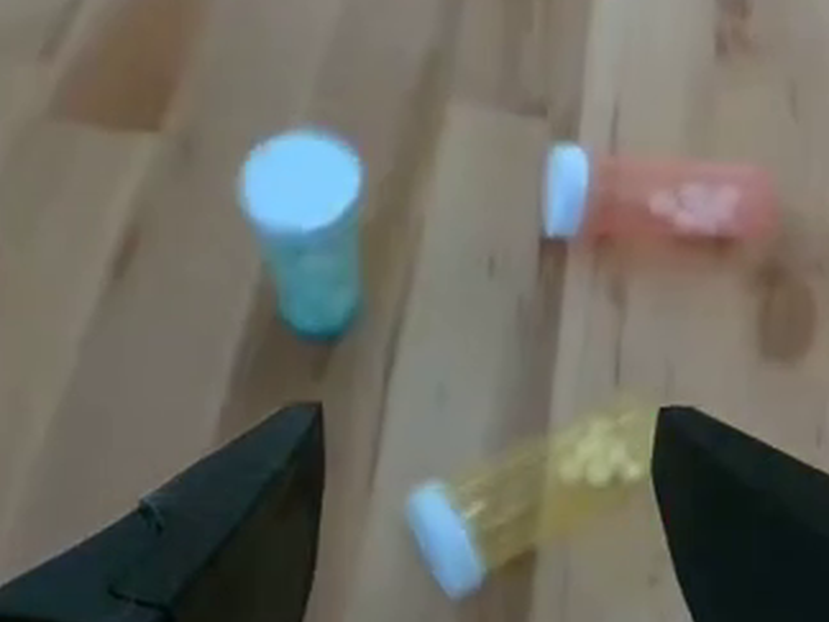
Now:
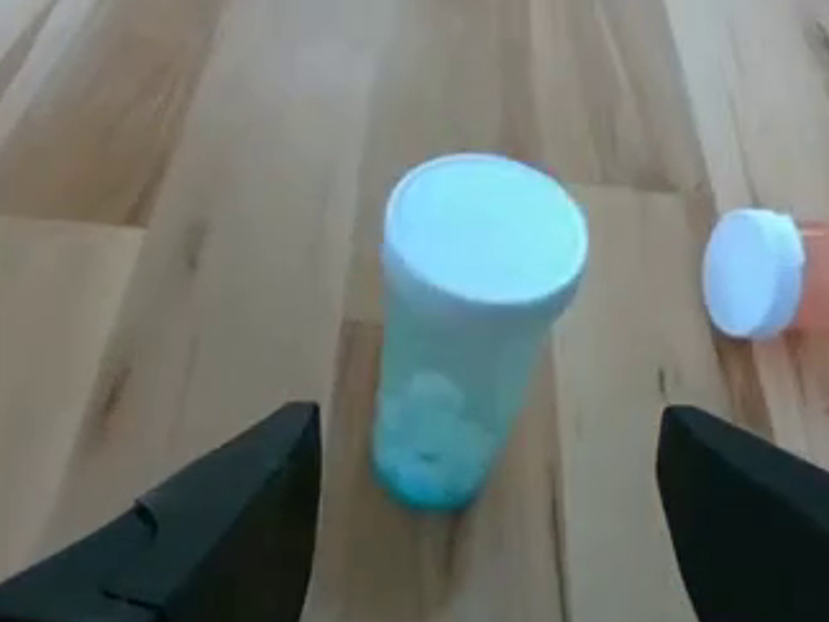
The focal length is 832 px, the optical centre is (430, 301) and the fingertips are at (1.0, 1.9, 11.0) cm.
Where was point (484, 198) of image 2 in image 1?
[304, 163]
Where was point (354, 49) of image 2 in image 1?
out of view
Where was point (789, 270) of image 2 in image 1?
[579, 196]
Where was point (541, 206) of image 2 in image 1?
[329, 171]
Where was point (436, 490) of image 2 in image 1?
[317, 324]
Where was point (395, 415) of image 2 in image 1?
[291, 281]
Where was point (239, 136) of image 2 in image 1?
[229, 59]
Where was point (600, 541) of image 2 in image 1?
[424, 366]
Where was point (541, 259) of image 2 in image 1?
[327, 203]
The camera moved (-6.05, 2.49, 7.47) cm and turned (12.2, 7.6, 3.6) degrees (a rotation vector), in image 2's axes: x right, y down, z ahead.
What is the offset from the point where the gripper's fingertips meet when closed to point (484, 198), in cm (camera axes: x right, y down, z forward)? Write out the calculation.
In image 1: (304, 163)
Lens distortion: small
Corrected for the turn = (304, 163) rotated by (-12.2, -7.6, -3.6) degrees = (187, 352)
Shift in x = 187 - 484 = -297 px
Pixels from centre = 187 - 430 = -243 px
Depth = (focal length * move right - pixels from centre * move ahead) / shift = (832 * (-6.05) - (-243) * 7.47) / (-297) = (-5033.6 - (-1815.21)) / (-297) = -3218.39 / (-297) = 10.8 cm
Right of the camera = (x - centre x) * depth / focal length = (484 - 430) * 10.8 / 832 = 0.7 cm
Down from the camera = (y - centre y) * depth / focal length = (198 - 301) * 10.8 / 832 = -1.3 cm
From the fingertips = (right, down, depth) - fingertips = (0.7, -1.3, 10.8) - (1.0, 1.9, 11.0) = (-0.3, -3.2, -0.2) cm
Would the fingertips close on that exact spot? no
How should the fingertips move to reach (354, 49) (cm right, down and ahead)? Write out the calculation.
In image 1: out of view, so can't triangulate
Depth by eye ≈ 22.6 cm
Right of the camera = (x - centre x) * depth / focal length = (354 - 430) * 22.6 / 832 = -2.1 cm
Down from the camera = (y - centre y) * depth / focal length = (49 - 301) * 22.6 / 832 = -6.8 cm
From the fingertips = (right, down, depth) - fingertips = (-2.1, -6.8, 22.6) - (1.0, 1.9, 11.0) = (-3.1, -8.7, 11.6) cm
Would the fingertips close on that exact spot? no
